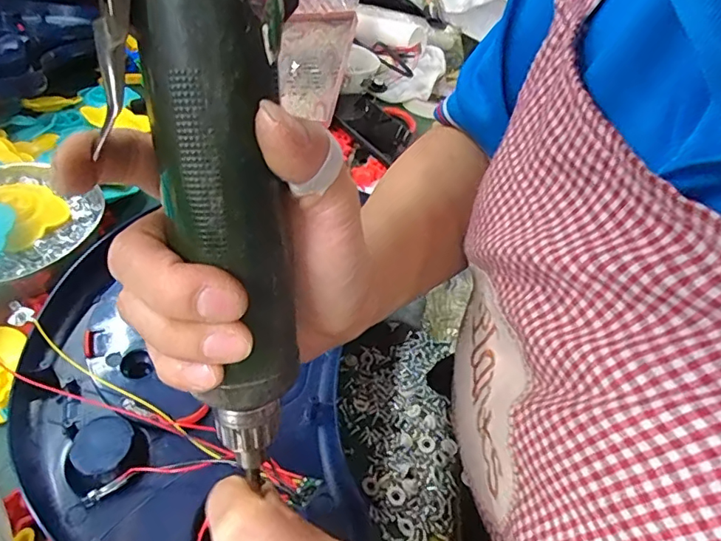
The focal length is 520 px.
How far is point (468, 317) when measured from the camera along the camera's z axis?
12.60 inches

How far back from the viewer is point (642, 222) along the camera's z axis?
174mm

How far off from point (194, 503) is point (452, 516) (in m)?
0.148

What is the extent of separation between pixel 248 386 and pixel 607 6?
0.200 metres

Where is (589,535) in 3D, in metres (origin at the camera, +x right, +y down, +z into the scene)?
(0.068, 0.081, 0.173)

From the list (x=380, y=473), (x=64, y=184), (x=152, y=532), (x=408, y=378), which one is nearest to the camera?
(x=64, y=184)

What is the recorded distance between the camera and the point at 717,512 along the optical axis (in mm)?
139

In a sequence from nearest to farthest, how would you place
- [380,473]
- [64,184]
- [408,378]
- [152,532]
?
[64,184], [152,532], [380,473], [408,378]

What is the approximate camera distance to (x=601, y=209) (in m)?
0.189

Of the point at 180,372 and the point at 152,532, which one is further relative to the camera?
the point at 152,532

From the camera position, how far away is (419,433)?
0.343m

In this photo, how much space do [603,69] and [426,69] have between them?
585mm

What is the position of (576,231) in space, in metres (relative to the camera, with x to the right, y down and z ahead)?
(0.074, -0.014, 0.194)

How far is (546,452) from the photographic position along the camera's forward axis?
18.8cm

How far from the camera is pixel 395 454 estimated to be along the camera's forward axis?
332 millimetres

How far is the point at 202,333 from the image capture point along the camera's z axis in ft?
0.503

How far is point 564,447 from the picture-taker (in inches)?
7.04

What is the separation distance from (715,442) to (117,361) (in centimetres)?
29.0

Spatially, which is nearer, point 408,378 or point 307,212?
point 307,212

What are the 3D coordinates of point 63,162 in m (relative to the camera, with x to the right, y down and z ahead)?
(-0.080, -0.029, 0.128)

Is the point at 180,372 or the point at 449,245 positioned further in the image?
the point at 449,245

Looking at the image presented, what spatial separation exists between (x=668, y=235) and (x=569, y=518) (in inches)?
3.70
